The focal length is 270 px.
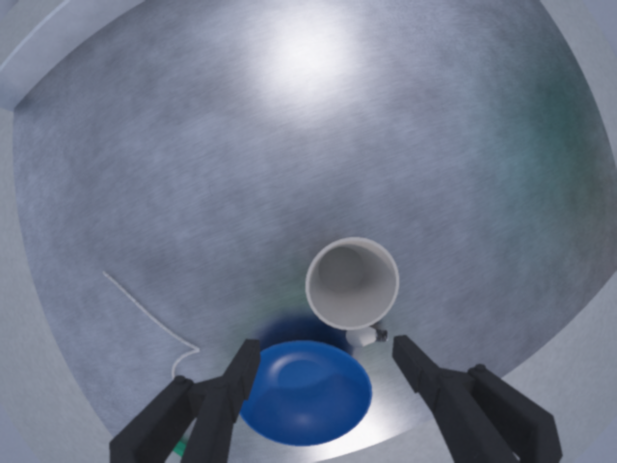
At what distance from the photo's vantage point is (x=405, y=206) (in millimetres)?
325

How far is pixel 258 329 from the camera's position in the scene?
32.7 cm

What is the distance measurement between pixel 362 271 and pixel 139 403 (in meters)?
0.426

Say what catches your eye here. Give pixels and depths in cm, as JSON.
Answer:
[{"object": "bulb", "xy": [366, 336], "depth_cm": 30.1}, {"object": "bowl", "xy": [307, 394], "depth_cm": 32.8}, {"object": "cup", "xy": [352, 284], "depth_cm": 32.3}]

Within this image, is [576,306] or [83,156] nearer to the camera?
[83,156]

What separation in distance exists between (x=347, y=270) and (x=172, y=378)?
30.4 cm

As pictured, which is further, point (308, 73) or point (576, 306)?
point (576, 306)

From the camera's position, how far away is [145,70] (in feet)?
1.015

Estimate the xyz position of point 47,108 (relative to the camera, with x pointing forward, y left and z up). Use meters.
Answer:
(0.305, 0.497, 0.234)

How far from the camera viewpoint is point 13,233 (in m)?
1.206

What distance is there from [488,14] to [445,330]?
22.47 inches

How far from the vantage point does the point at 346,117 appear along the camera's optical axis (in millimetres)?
319

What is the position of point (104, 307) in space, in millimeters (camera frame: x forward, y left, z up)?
(322, 312, -116)

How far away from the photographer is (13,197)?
1195 mm

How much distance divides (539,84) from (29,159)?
97.9 centimetres

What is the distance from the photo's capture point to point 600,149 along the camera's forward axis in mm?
330

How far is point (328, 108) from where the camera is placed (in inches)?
12.53
